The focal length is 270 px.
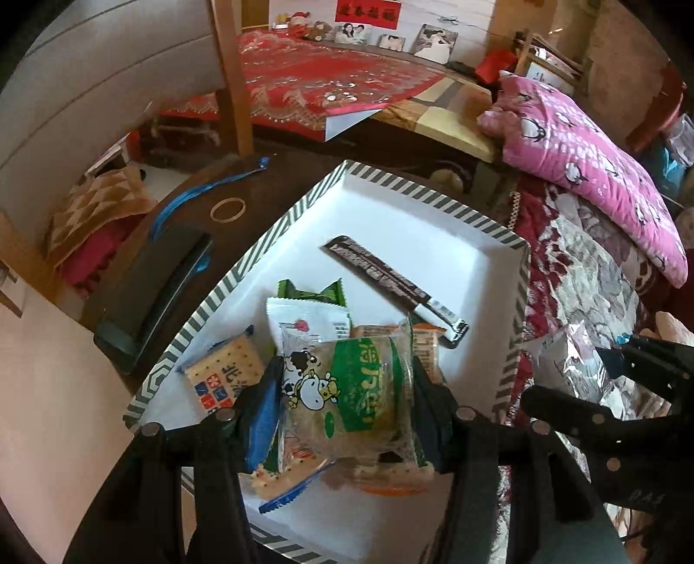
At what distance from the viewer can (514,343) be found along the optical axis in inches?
7.13

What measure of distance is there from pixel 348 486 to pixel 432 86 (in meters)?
0.928

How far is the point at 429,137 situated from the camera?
0.433m

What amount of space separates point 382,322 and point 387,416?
0.125 metres

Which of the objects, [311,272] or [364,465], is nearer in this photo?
[364,465]

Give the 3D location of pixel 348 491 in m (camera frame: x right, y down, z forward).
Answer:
(0.002, 0.135, 0.144)

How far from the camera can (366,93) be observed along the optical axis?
18.43 inches

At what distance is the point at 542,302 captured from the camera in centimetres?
25.6

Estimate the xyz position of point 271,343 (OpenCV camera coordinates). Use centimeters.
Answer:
(-5.7, 3.9, 19.4)

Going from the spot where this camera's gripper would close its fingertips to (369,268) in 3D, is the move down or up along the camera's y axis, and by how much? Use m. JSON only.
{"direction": "up", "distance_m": 0.056}

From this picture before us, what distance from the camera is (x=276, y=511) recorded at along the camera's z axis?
0.430ft

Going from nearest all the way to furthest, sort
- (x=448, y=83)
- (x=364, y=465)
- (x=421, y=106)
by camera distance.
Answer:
(x=364, y=465) → (x=421, y=106) → (x=448, y=83)

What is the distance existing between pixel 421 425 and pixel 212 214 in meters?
0.290

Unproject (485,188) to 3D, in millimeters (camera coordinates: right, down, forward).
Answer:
(295, -220, 478)

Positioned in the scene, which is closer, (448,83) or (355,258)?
(355,258)

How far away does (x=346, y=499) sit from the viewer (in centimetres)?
14.1

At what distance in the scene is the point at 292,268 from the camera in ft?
0.761

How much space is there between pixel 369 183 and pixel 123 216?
22.81 inches

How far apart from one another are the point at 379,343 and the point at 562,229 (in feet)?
1.368

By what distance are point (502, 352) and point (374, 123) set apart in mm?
483

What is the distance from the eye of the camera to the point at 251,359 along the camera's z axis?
171 mm

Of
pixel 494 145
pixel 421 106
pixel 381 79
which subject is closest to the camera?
pixel 494 145

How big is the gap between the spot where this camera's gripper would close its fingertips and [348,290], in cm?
10.2

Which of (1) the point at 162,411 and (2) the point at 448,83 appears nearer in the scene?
(1) the point at 162,411

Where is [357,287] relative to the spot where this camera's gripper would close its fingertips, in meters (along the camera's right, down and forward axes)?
(0.010, -0.039, 0.098)

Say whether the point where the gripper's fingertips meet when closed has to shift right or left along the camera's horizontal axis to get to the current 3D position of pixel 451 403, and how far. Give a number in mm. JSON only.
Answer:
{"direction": "right", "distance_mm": 37}

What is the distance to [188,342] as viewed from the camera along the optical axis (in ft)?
0.554
